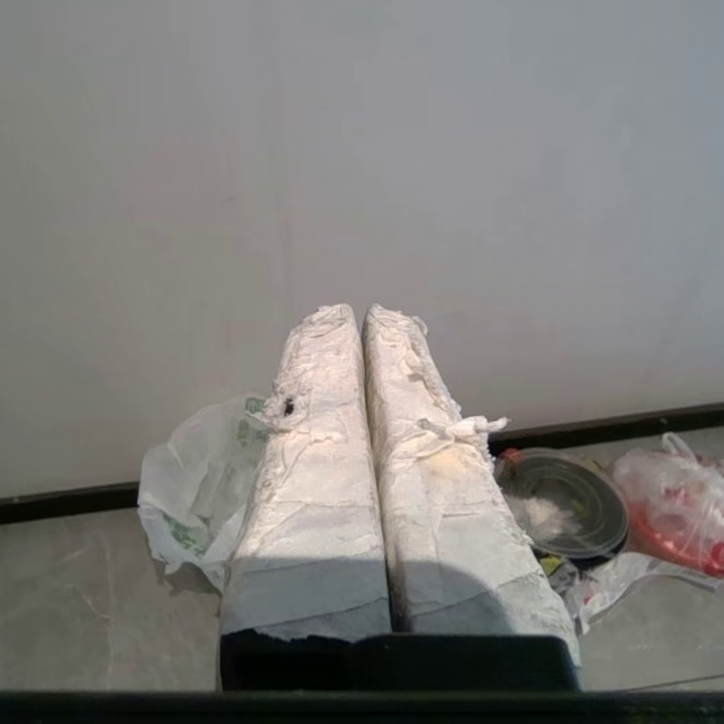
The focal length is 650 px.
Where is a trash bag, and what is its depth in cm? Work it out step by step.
Position in the image: (199, 469)
Endpoints: (169, 572), (217, 404)
Apparent size = sqrt((217 - 169)^2 + (572 - 404)^2) = 175 px
True size ≈ 21.7 cm
Distance from the camera = focal length * true size / apparent size = 650 * 21.7 / 175 = 80.6 cm
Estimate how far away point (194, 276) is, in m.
0.75
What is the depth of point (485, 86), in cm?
65.3
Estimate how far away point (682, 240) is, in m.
0.81
